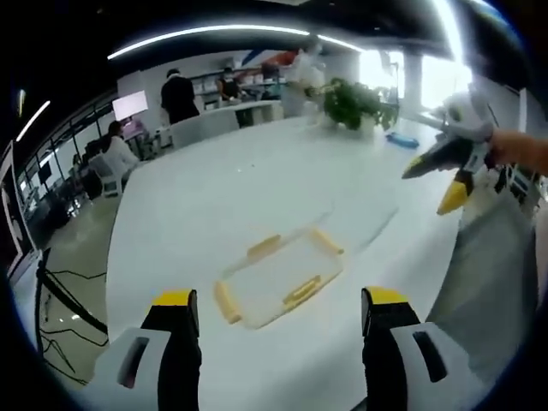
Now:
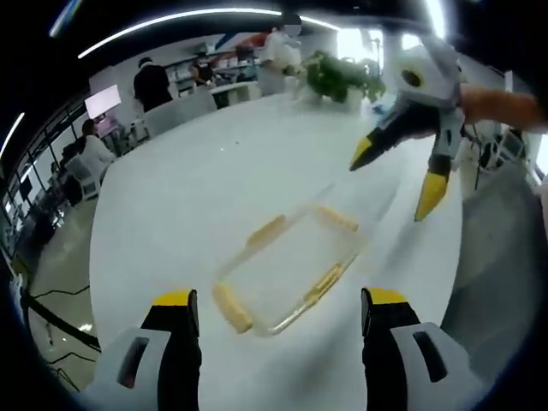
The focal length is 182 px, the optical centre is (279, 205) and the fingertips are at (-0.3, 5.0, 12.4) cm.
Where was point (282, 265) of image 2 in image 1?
[272, 274]
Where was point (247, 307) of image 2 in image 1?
[240, 305]
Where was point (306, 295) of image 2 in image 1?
[285, 300]
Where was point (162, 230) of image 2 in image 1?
[177, 236]
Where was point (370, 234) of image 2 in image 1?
[354, 257]
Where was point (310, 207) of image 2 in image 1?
[305, 230]
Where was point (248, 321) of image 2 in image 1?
[239, 315]
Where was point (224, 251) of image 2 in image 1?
[228, 258]
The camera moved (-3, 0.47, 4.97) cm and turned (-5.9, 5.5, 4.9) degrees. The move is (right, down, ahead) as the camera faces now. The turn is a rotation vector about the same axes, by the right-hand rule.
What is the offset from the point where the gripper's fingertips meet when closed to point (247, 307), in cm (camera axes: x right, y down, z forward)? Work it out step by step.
Same point in image 1: (240, 305)
Lens distortion: too large to triangulate
Depth by eye ≈ 17.9 cm
Right of the camera ≈ -3.7 cm
Down from the camera ≈ 11.5 cm
Offset = (right, down, depth) − fingertips = (-3.7, 11.5, 17.9) − (-0.3, 5.0, 12.4) = (-3.4, 6.5, 5.5) cm
Would the fingertips close on that exact spot? no
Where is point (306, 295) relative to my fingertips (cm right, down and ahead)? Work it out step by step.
Same point in image 1: (285, 300)
Lens distortion: small
Corrected for the turn = (285, 300) rotated by (5.9, -5.5, -4.9) degrees = (275, 277)
Parallax in x = 275 − 306 = -31 px
Pixels from centre = 275 − 279 = -4 px
Depth = (focal length × move right − pixels from centre × move ahead) ÷ parallax = (182 × (-3) − (-4) × 4.97) ÷ (-31) = (-546 − (-19.88)) ÷ (-31) = -526.12 ÷ (-31) = 17.0 cm
Right of the camera ≈ 2.8 cm
Down from the camera ≈ 9.3 cm
Offset = (right, down, depth) − fingertips = (2.8, 9.3, 17.0) − (-0.3, 5.0, 12.4) = (3.1, 4.3, 4.6) cm
Would the fingertips close on that exact spot? no
